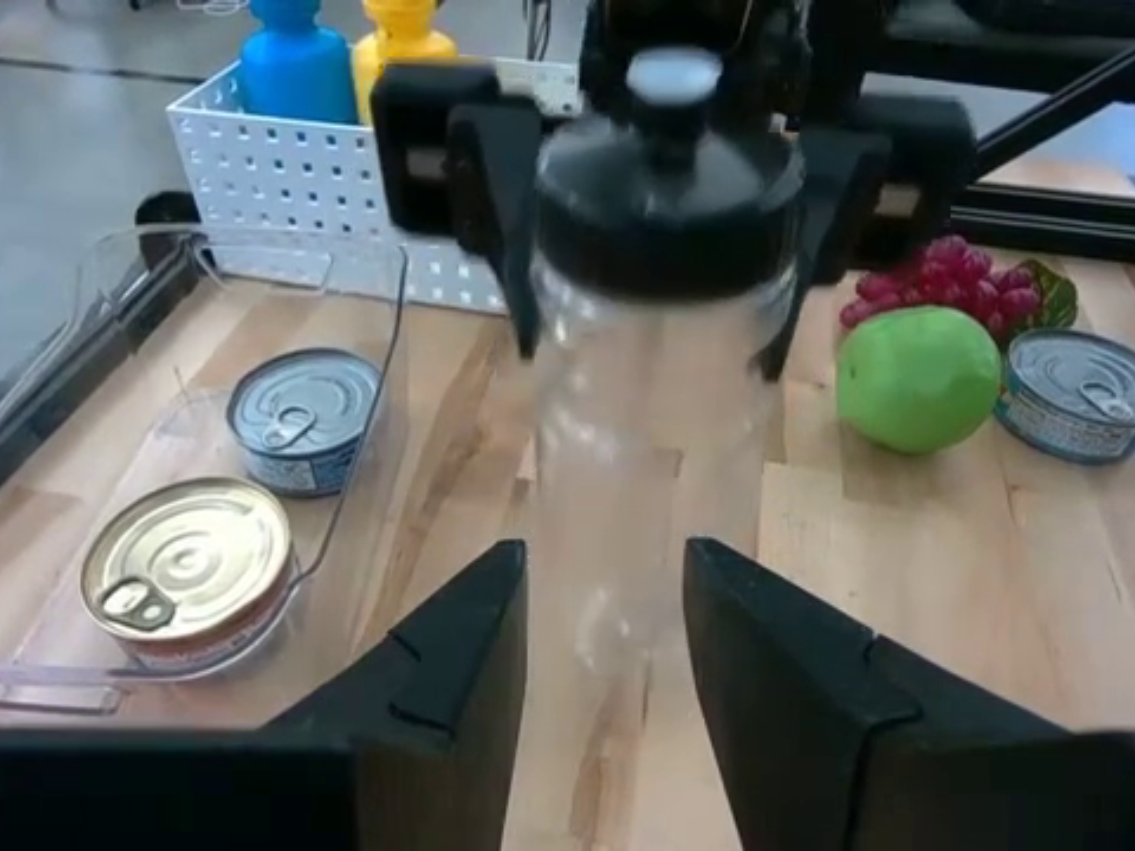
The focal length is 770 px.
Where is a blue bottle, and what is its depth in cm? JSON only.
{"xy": [294, 55], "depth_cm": 50.4}
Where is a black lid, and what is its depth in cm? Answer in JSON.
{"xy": [667, 197], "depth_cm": 16.4}
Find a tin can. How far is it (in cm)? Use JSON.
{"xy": [1084, 403], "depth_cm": 42.1}
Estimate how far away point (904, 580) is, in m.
0.374
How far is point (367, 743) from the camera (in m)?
0.038
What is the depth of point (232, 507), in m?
0.344
